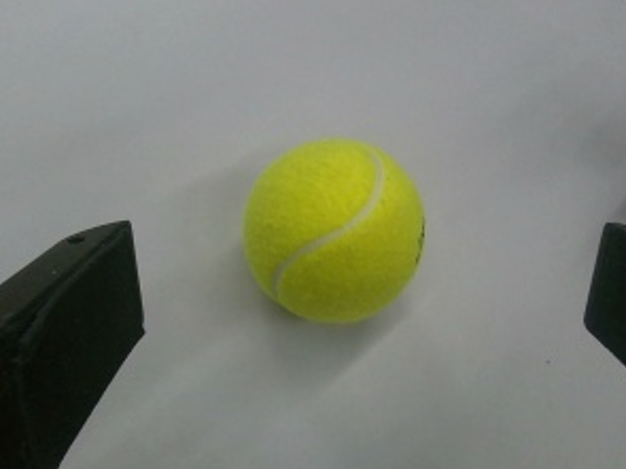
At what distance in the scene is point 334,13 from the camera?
11.28 inches

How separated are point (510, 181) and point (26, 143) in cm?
24.2

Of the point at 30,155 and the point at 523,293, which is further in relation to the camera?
the point at 523,293

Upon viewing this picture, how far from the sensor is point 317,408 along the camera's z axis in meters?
0.174

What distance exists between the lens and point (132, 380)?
6.36 inches

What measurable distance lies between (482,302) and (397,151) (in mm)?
89

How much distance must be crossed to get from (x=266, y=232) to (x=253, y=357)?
5.6 centimetres

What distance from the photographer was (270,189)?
0.152 metres

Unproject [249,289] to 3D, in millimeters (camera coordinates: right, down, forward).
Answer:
(-26, 22, 189)

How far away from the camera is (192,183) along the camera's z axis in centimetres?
20.5

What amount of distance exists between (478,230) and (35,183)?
0.205 meters

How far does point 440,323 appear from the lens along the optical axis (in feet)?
0.672

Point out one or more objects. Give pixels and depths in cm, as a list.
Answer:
- tennis ball (334, 232): 14.1 cm

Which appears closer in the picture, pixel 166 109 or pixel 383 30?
pixel 166 109

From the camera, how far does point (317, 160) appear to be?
0.150 metres

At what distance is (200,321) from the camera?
0.582 feet

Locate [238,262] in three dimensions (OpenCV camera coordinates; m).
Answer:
(-0.031, 0.011, 0.193)

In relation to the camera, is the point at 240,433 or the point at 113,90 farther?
the point at 113,90
